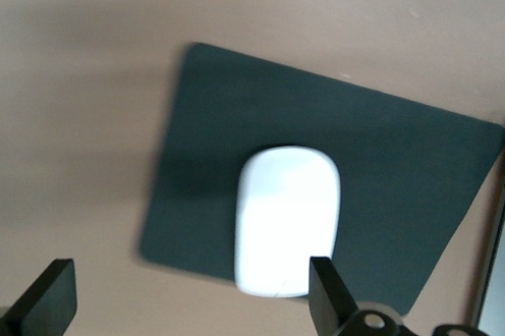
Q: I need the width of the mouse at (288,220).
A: 6.4 cm
